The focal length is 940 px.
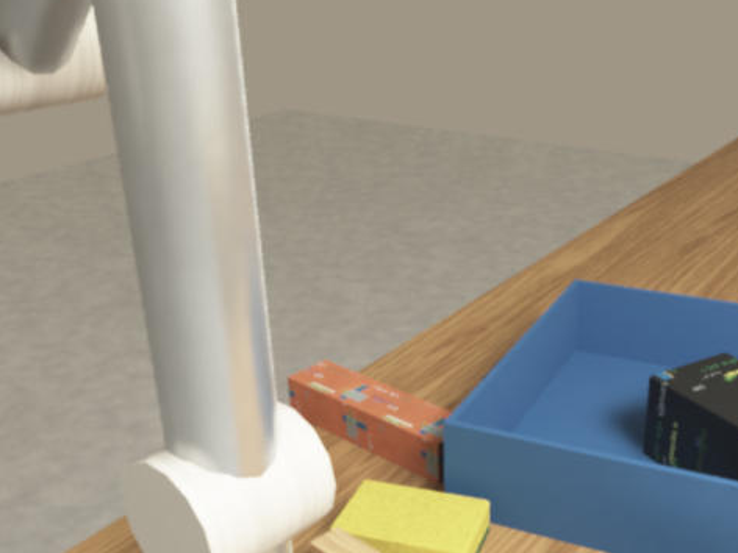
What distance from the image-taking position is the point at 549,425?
2.560ft

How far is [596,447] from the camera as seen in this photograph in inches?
29.27

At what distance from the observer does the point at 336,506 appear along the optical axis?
2.275 ft

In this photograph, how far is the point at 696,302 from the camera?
83.7 centimetres

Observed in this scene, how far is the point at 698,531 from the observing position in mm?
582

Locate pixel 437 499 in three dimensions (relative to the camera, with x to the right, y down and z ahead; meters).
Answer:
(0.047, 0.156, 0.651)

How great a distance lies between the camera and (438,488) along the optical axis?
708 millimetres

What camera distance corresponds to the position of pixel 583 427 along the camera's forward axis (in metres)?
0.775

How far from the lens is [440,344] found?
0.949 meters
